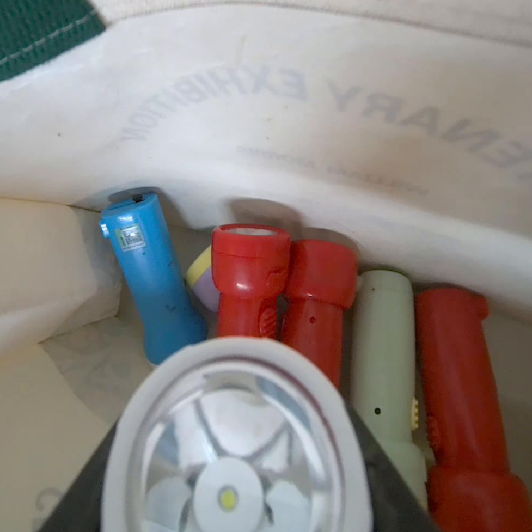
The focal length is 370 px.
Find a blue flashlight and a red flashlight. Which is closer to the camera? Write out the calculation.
Blue flashlight: at (134, 227), depth ≈ 22.2 cm
Red flashlight: at (250, 248), depth ≈ 19.6 cm
Comparison: 19.6 < 22.2
Closer to the camera: red flashlight
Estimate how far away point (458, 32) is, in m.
0.076
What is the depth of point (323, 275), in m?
0.208
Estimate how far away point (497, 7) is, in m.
0.068
